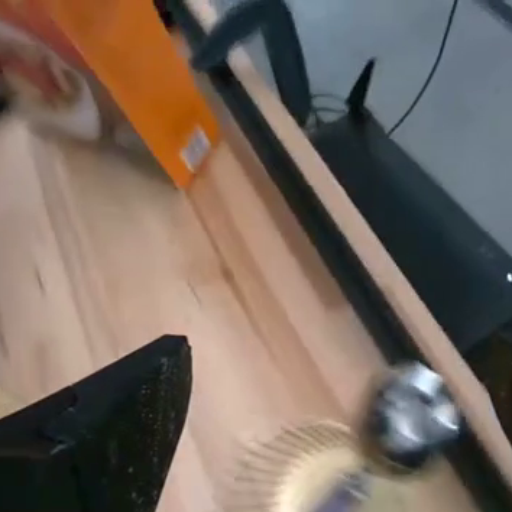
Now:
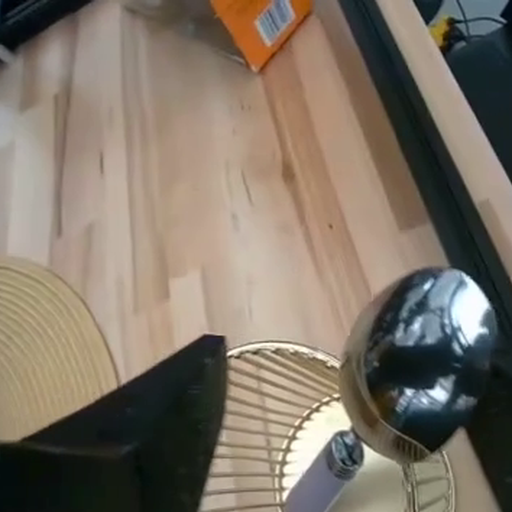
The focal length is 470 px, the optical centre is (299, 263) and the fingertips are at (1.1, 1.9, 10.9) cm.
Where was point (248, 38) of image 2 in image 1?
[175, 167]
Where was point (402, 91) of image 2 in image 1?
[307, 201]
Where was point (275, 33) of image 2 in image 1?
[196, 161]
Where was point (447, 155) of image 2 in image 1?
[351, 250]
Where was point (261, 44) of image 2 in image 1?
[185, 170]
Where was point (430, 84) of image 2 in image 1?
[327, 196]
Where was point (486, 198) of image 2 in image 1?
[384, 280]
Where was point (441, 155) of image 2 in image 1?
[347, 251]
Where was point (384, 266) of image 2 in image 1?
[327, 352]
